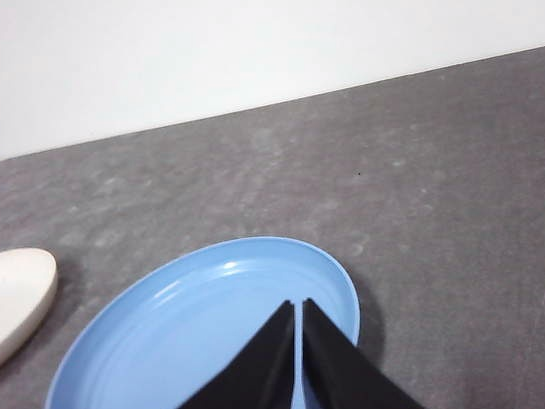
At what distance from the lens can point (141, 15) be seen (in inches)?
28.30

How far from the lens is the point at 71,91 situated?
0.820 m

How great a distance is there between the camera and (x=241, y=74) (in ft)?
2.404

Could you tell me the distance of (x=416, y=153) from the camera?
46.1cm

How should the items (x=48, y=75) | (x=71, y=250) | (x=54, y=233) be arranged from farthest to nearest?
1. (x=48, y=75)
2. (x=54, y=233)
3. (x=71, y=250)

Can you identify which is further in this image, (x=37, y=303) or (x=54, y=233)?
(x=54, y=233)

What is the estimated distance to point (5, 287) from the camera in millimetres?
459

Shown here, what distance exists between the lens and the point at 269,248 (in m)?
0.355

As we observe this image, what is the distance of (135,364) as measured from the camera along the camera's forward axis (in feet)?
1.018

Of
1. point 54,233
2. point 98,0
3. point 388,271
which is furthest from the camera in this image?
point 98,0

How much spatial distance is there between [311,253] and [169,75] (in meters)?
0.540

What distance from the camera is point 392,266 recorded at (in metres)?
0.326

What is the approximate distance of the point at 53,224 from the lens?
589 mm

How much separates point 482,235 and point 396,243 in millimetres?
62

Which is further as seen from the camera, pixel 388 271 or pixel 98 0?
pixel 98 0

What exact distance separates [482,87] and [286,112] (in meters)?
0.280

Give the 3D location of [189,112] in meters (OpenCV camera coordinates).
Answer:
(-0.143, -0.159, 0.790)

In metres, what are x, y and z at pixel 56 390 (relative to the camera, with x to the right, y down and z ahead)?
(-0.133, 0.115, 0.286)

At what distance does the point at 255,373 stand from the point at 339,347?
1.9 cm

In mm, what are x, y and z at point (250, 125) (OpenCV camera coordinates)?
(-34, -122, 695)

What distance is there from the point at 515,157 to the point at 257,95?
0.446 metres

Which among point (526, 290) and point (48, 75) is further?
point (48, 75)

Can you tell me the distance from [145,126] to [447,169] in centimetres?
57.6
